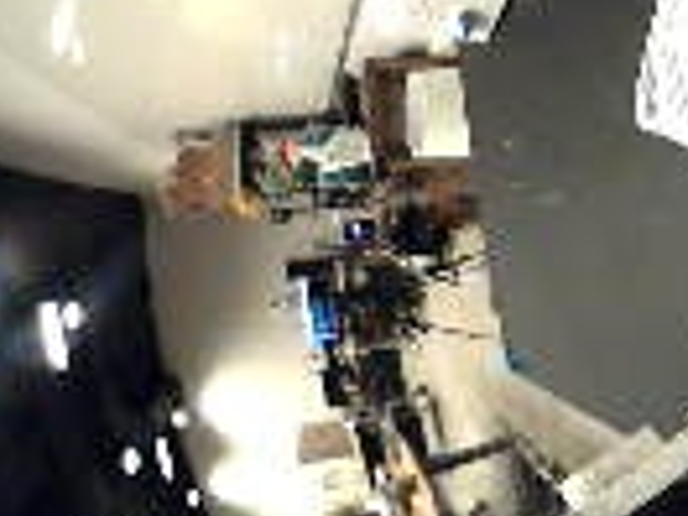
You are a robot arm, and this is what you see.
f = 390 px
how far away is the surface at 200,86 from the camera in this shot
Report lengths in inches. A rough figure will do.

68 in

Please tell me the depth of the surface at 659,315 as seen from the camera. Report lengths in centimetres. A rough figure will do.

31 cm

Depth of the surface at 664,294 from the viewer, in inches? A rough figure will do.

12 in

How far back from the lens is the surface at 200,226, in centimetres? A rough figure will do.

608 cm

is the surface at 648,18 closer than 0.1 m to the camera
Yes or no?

no

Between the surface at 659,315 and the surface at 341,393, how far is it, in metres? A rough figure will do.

5.79 m

